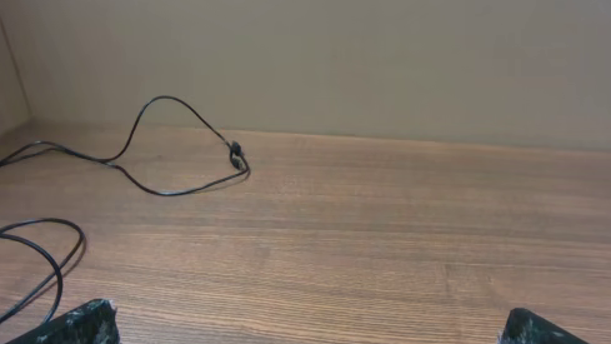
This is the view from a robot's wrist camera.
pixel (x=261, y=259) depth value (inches): 15
pixel (x=191, y=322) camera depth (inches): 12
pixel (x=155, y=169) depth from viewpoint (inches): 21
pixel (x=69, y=250) z distance from camera (inches): 15
